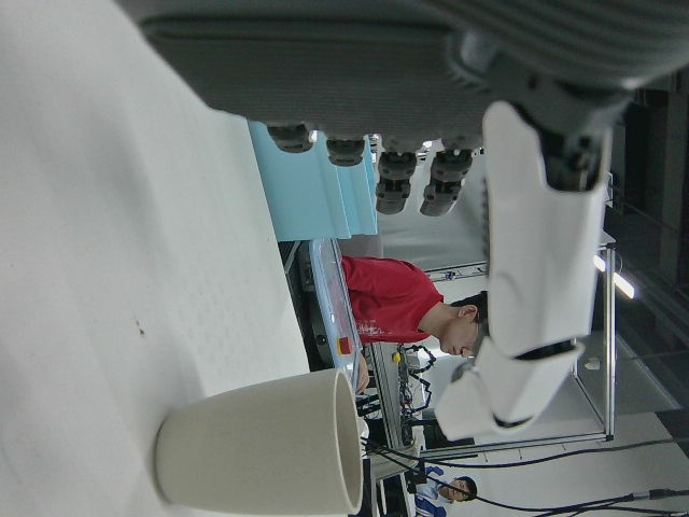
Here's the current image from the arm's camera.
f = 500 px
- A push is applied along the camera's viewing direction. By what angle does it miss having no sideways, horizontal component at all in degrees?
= 82
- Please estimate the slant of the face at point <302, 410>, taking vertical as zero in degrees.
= 5
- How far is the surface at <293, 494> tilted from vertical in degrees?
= 2
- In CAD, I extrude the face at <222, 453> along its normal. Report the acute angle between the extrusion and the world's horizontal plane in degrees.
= 10
